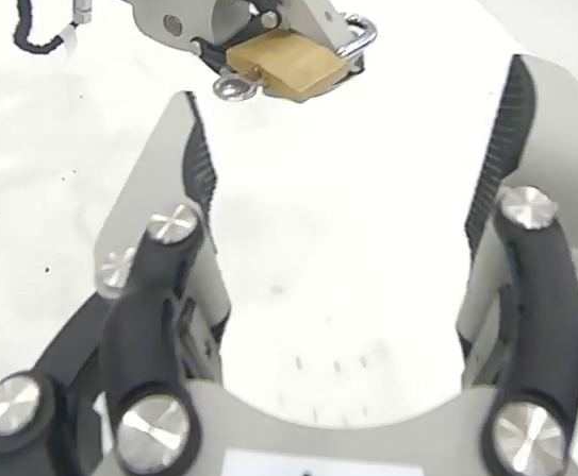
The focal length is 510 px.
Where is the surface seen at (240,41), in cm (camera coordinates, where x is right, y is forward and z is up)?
(-2.4, 23.9, 9.5)

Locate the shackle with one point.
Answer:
(366, 34)

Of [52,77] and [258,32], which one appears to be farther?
[52,77]

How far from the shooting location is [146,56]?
47.6cm

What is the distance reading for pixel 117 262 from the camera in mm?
92

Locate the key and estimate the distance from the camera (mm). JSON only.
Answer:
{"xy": [231, 87], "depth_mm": 228}

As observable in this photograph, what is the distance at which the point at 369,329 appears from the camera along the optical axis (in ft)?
1.185

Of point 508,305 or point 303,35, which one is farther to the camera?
point 303,35

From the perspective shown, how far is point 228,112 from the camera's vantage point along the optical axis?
1.461 ft

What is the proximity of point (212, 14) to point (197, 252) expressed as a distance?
0.173 metres

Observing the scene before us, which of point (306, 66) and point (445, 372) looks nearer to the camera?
point (306, 66)

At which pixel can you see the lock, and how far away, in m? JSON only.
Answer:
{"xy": [284, 68], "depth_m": 0.209}

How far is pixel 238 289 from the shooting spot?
0.373 meters

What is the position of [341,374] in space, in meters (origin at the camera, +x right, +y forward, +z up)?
(0.035, 0.349, -0.083)

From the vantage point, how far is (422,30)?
1.649 ft

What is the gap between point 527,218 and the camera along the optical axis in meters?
0.084

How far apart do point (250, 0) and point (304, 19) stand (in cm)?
2.6

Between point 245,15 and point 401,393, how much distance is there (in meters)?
0.247

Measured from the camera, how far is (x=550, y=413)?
6.9 centimetres

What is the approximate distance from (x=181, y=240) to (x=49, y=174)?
37.1 centimetres
